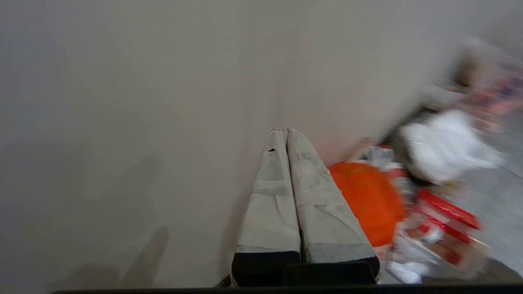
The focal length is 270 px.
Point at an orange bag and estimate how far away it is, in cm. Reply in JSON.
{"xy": [373, 198], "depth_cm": 54.3}
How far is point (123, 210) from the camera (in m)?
0.31
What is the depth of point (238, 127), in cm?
35.6
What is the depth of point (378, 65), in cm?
54.4
